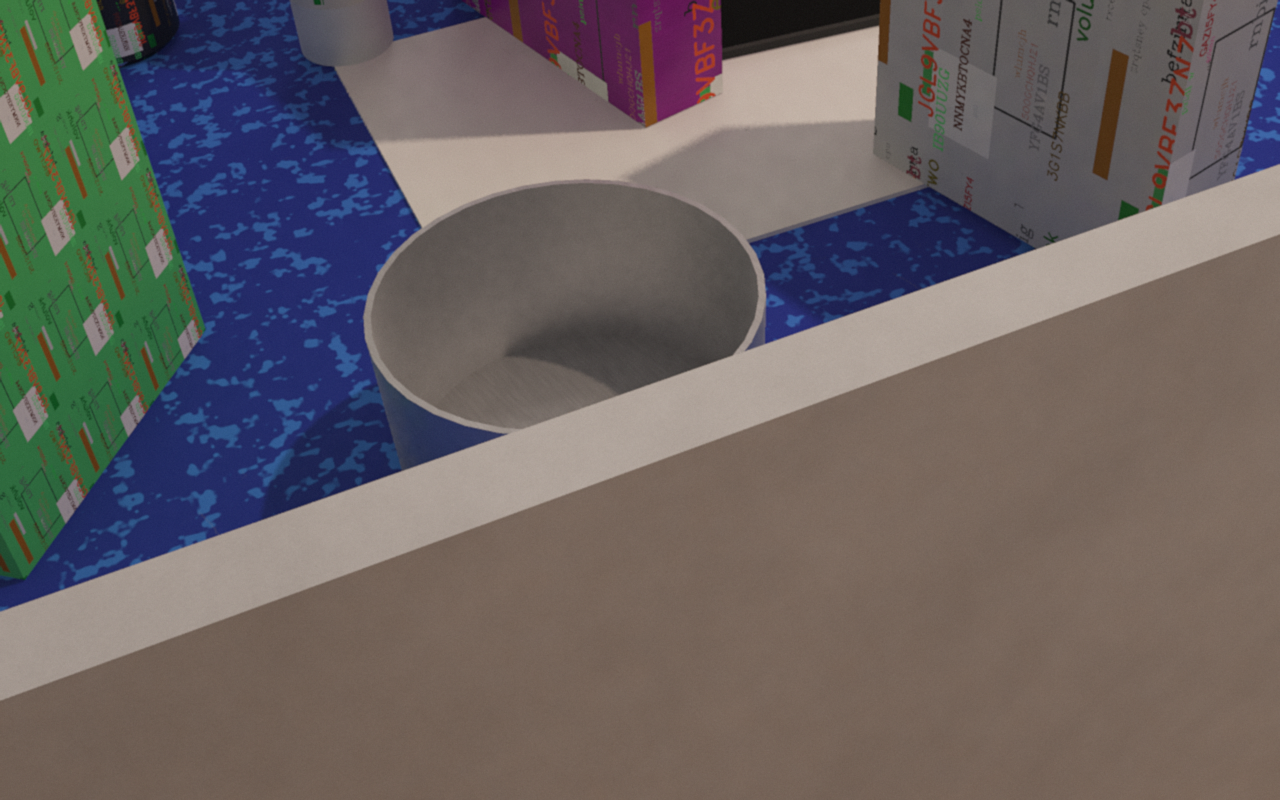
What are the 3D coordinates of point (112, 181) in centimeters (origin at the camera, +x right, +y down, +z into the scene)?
(-24.0, -9.9, 70.1)

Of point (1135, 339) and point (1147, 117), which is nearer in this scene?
point (1135, 339)

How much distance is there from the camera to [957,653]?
37.7cm

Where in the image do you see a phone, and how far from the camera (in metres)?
(789, 22), 0.971 metres

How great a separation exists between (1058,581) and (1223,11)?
384 millimetres

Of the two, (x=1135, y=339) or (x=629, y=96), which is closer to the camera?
(x=1135, y=339)

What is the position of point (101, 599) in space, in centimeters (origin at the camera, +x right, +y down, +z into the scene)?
(-9.5, 3.5, 27.2)

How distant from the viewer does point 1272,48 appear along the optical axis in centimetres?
93.4

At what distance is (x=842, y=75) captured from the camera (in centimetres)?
93.7

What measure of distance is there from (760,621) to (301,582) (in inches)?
4.23

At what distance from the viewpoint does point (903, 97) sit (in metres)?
0.83

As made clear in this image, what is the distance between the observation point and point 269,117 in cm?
94.8

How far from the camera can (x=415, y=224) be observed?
2.809ft

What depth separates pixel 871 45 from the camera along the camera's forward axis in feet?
3.15

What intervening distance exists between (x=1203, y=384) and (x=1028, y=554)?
0.06 meters

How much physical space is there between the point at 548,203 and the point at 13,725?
482mm

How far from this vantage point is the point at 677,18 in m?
0.88
